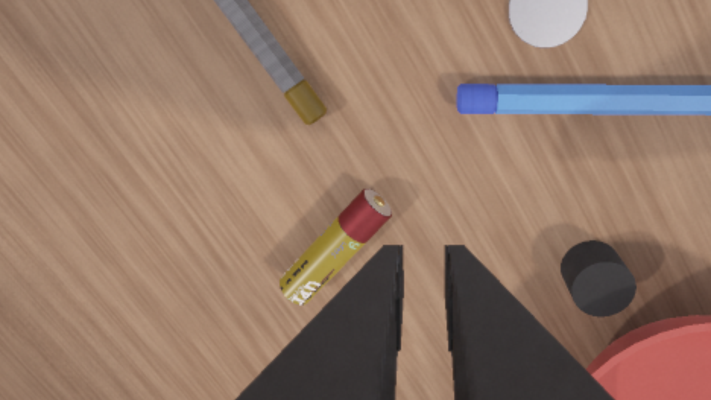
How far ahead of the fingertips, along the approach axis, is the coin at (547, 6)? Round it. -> roughly 5 cm
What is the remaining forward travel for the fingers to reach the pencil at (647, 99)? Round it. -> roughly 5 cm
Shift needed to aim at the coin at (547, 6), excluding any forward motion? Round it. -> right by 4 cm, up by 6 cm
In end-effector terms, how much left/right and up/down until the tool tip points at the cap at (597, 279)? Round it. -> right by 6 cm, down by 3 cm
